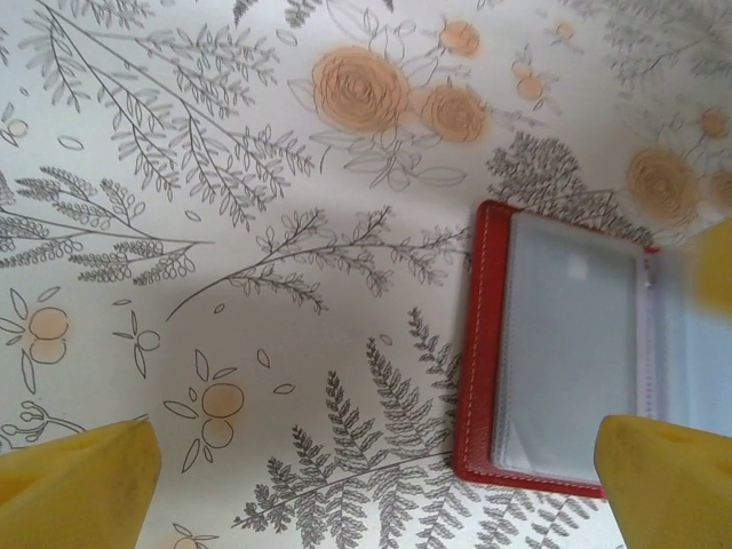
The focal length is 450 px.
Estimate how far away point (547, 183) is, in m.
0.19
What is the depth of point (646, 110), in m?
0.22
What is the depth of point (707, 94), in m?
0.23
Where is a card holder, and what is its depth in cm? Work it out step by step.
Location: (588, 331)
Endpoints: (587, 495), (613, 238)
Size in the image = sqrt((613 - 587)^2 + (495 - 238)^2) = 258 px
Actual size: about 10.2 cm
Distance = focal length * actual size / size in the image = 450 * 10.2 / 258 = 17.8 cm
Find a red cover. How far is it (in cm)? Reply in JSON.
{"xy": [471, 463], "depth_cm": 14.9}
